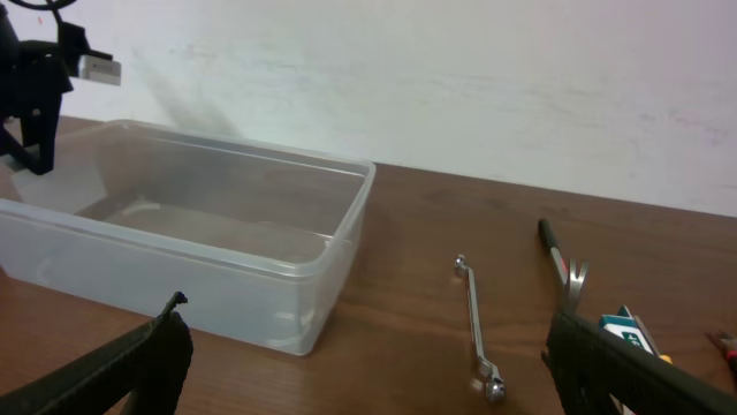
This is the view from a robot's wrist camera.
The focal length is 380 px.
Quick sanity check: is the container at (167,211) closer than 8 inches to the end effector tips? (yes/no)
no

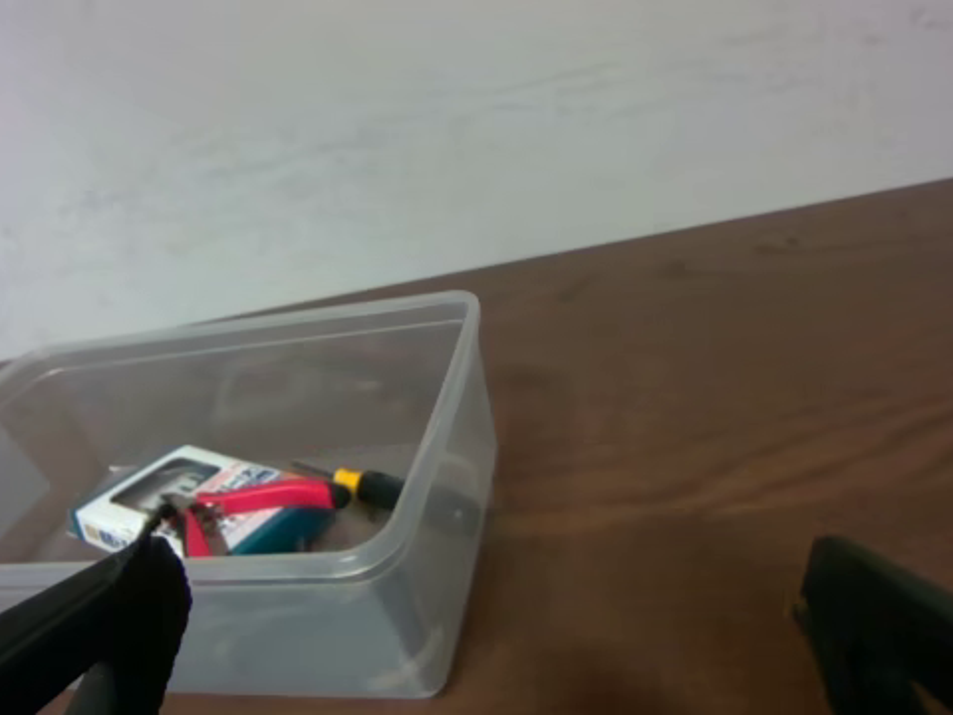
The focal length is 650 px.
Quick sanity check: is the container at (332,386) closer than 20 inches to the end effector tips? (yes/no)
yes

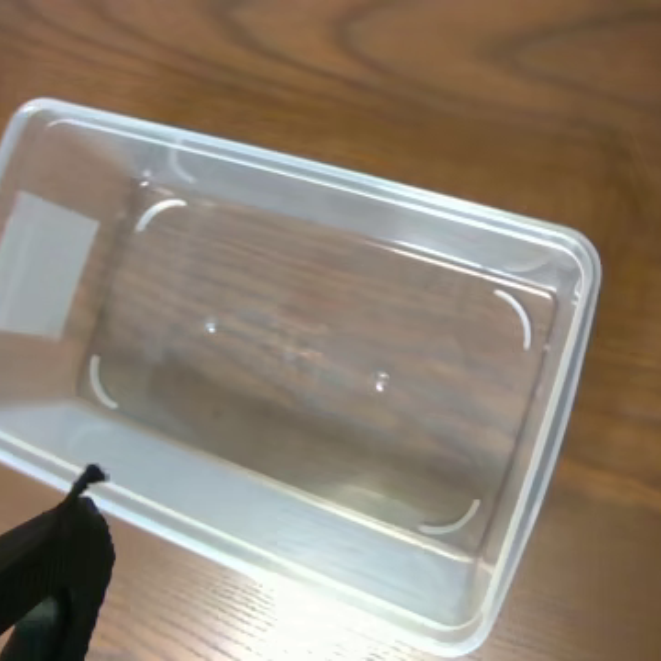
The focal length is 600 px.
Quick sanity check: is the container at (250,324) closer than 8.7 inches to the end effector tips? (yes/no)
no

